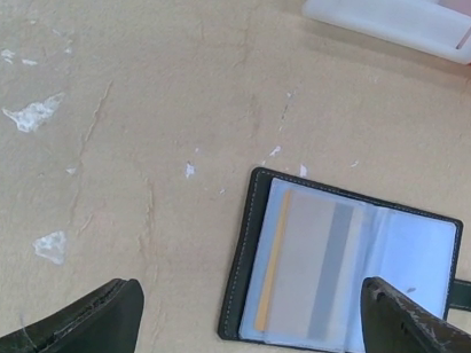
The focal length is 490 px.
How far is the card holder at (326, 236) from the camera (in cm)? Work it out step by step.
Actual size ≈ 10.0 cm
Edge pixels: (326, 350), (361, 195)
Size in pixels = sqrt((361 - 326)^2 + (350 - 195)^2) = 159 px
Depth = focal length * actual size / size in pixels = 490 * 10.0 / 159 = 30.8 cm
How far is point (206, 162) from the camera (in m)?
0.289
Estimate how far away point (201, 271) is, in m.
0.288
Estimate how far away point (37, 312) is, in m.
0.258
